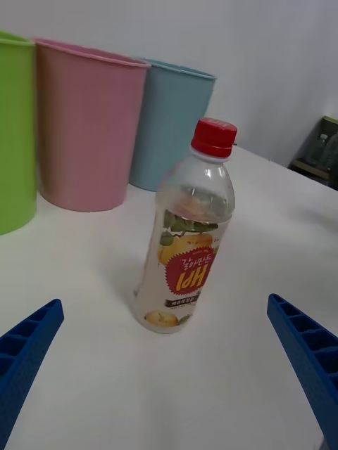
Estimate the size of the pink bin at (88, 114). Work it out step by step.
Real size ≈ 26.5 cm
Edges: (64, 207), (93, 49)
Size in pixels = √((93 - 64)² + (207 - 49)²) = 161 px
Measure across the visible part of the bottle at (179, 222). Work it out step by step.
Real size ≈ 5.9 cm
Edges: (155, 213), (220, 238)
Size in pixels = √((220 - 155)² + (238 - 213)²) = 70 px
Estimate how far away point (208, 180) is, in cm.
21.1
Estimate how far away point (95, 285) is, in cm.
32.4
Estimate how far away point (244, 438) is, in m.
0.217
